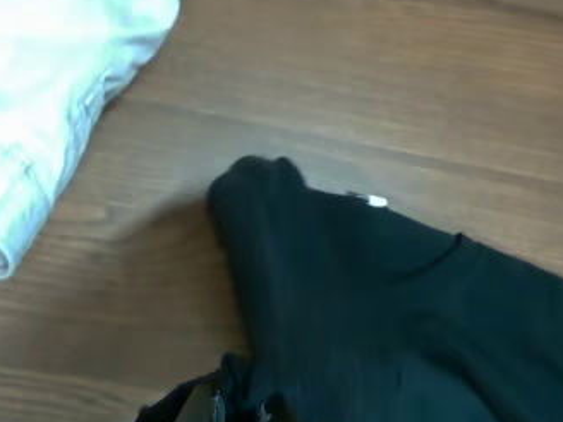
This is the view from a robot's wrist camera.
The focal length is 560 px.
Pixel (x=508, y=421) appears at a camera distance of 17.0 in.
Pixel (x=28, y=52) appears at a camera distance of 12.9 in.
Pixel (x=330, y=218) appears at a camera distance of 16.8 in.
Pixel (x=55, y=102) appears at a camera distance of 11.7 in.
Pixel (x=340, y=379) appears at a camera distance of 15.9 in.
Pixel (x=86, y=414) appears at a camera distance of 14.8 in.
